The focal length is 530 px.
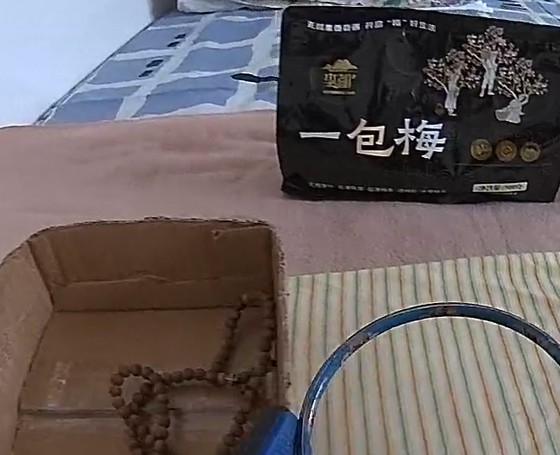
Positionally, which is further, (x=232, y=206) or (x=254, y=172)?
(x=254, y=172)

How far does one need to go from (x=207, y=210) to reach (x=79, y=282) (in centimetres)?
13.6

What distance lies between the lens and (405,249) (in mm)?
372

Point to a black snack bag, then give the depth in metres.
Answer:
[431, 116], 0.395 metres

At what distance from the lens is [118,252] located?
314mm

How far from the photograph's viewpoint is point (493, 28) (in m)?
0.36

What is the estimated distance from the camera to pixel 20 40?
64.3 cm

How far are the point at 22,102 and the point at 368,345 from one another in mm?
613

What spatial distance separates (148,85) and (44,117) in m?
0.16

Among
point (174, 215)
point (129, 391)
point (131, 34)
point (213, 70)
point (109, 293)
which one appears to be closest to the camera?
point (129, 391)

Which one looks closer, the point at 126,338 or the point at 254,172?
the point at 126,338

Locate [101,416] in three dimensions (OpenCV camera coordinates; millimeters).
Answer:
(-103, 96, 267)

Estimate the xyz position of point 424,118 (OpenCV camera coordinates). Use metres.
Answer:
(0.109, -0.085, 0.396)

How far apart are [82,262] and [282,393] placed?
171mm

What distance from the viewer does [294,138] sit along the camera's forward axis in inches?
16.00

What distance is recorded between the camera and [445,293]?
1.074 feet

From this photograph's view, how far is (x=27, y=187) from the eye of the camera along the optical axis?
0.48m

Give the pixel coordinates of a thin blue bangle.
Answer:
(448,440)

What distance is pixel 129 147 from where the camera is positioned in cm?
53.5
